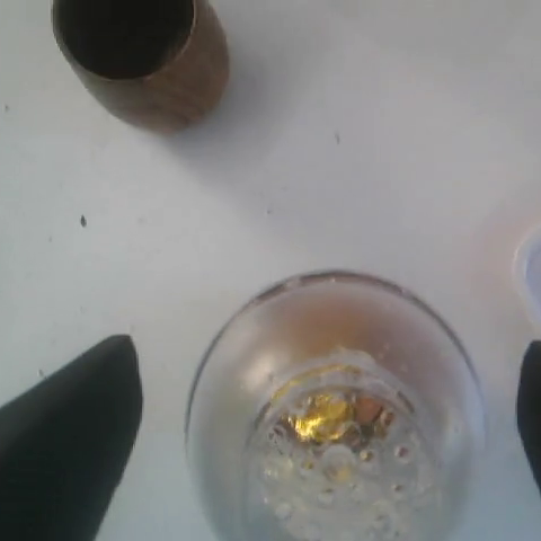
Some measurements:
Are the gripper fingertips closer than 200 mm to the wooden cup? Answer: no
